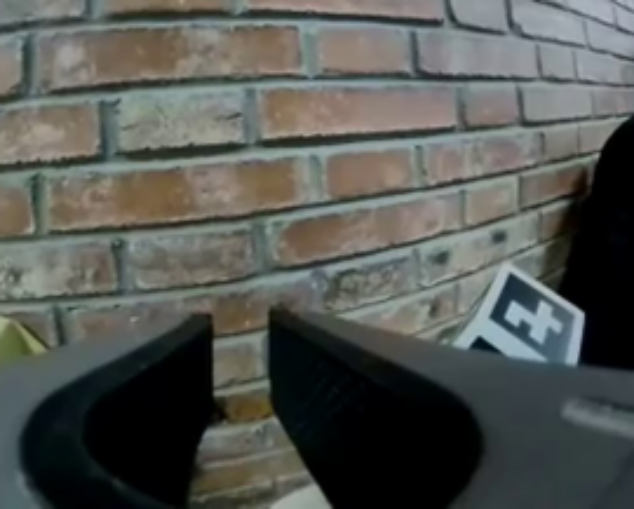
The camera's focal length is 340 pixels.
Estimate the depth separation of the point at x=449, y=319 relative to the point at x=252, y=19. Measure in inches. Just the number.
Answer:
8.5
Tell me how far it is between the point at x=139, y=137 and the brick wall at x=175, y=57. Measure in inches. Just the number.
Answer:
2.9
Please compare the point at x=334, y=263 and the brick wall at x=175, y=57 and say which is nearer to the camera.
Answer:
brick wall at x=175, y=57
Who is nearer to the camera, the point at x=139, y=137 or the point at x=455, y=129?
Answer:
point at x=139, y=137
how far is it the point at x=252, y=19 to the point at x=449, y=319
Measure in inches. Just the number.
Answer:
16.3
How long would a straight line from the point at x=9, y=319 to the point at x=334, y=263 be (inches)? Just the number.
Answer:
12.1
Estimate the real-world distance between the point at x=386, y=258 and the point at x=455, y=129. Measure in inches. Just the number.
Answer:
6.4
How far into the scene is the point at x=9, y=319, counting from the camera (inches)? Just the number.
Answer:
8.9
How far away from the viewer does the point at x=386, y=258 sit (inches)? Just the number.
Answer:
14.7
